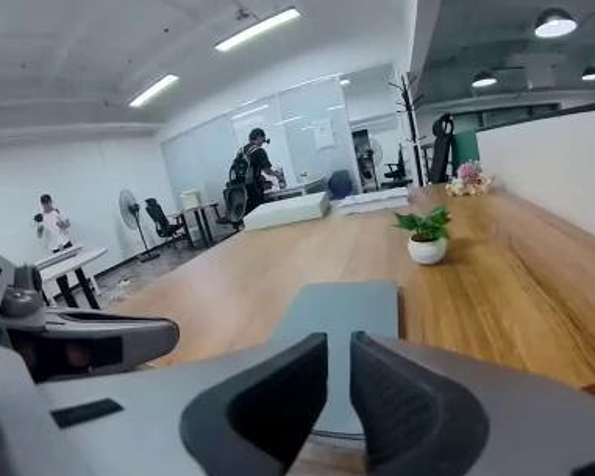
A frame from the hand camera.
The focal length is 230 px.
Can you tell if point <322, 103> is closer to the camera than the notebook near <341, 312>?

nope

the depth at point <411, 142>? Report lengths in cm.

225.0 centimeters

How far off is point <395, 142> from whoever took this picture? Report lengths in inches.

157.1 inches

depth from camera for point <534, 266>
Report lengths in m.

0.230 meters

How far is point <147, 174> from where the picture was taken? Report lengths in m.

4.760 meters

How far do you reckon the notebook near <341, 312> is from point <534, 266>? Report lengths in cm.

28.3 centimeters

